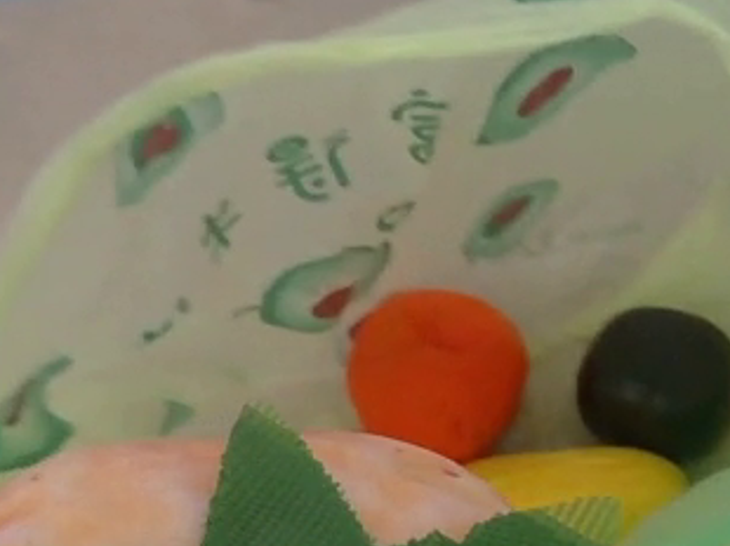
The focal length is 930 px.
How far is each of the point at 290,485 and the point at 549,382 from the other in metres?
0.36

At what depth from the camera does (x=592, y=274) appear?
0.44 metres

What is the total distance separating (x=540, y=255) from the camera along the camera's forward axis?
447mm

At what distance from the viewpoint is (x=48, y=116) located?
1.913 ft

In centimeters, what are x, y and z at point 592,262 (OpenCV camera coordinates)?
(10.1, -0.4, 44.2)

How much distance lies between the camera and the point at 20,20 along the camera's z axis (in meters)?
0.64

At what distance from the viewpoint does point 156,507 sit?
71mm

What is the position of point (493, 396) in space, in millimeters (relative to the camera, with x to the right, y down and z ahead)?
(49, 49, 371)

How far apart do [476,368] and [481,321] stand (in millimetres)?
20

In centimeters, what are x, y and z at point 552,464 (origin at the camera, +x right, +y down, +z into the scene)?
(6.8, 7.2, 35.3)

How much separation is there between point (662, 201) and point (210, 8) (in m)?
0.31

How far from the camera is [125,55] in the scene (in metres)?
0.59

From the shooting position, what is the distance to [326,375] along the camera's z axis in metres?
0.39

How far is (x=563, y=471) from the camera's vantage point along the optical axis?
348 millimetres

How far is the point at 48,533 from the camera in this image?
0.07 meters
